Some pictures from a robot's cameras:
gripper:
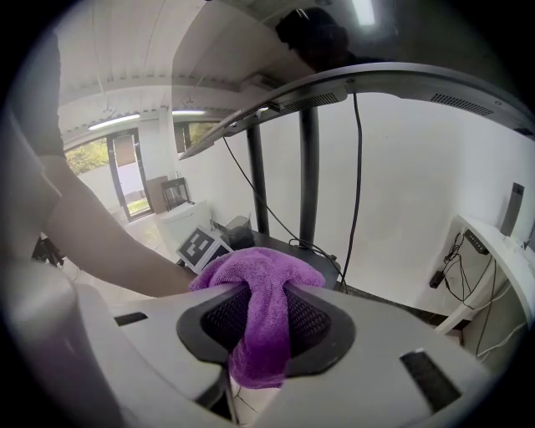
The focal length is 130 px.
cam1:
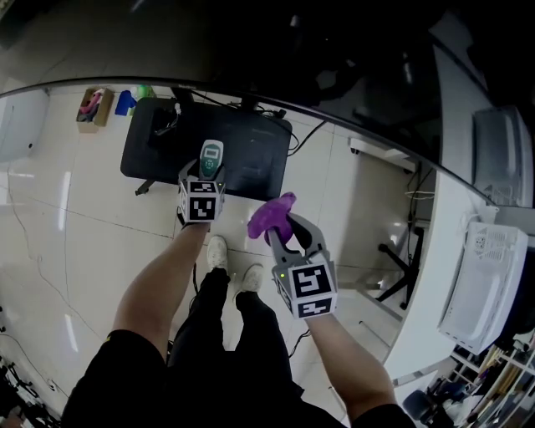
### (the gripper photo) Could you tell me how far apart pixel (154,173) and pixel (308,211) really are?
Best guess: 145.2 in.

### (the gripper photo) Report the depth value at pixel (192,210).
Close to 55.1 in.

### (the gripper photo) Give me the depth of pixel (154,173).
That's 93.7 in.

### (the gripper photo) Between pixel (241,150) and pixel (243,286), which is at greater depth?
It's pixel (241,150).

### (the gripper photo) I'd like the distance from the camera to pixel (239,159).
Depth: 39.8 in.

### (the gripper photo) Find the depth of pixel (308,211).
Close to 13.8 in.

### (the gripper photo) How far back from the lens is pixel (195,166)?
Depth: 65.1 in.

